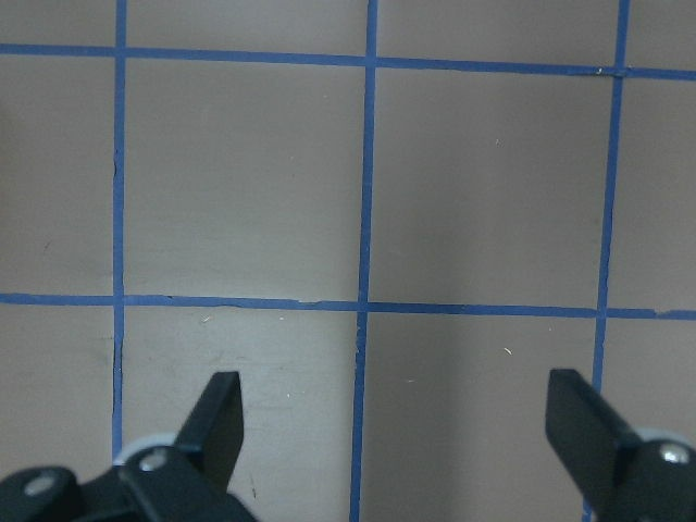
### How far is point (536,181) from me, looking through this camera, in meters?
Roughly 0.501 m.

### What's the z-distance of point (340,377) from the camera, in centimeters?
Roughly 50.7 cm.

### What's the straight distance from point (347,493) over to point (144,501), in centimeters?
Roughly 46.9 cm.

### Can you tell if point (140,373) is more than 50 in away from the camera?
No.

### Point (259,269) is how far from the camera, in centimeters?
Roughly 50.0 cm.

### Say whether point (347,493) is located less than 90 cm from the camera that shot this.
Yes.

